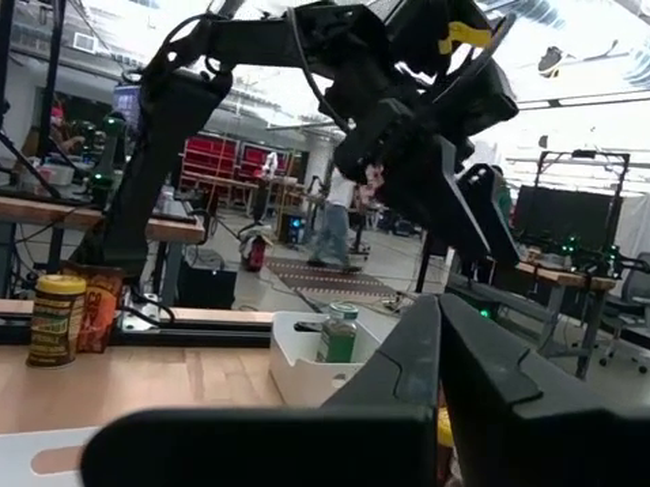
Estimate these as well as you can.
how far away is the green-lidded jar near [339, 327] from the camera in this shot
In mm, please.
Approximately 634 millimeters.

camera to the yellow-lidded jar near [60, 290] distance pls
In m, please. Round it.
Approximately 0.53 meters.

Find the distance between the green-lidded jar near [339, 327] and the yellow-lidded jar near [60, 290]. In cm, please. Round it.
Approximately 35 centimeters.

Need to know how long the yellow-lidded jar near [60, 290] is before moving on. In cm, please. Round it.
Approximately 11 centimeters.

